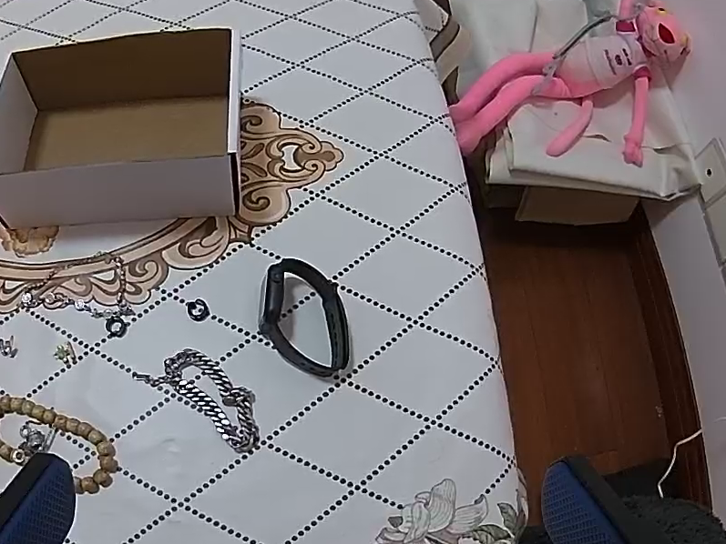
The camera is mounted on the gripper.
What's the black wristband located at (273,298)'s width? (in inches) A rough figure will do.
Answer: Something like 2 in.
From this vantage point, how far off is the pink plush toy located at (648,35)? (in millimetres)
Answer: The depth is 660 mm.
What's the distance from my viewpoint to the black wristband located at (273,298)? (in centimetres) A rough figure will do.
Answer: 33 cm, roughly.
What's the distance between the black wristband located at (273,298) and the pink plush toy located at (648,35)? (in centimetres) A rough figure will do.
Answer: Best guess: 74 cm.
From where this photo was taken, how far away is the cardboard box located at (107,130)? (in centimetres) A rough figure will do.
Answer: I'd estimate 41 cm.
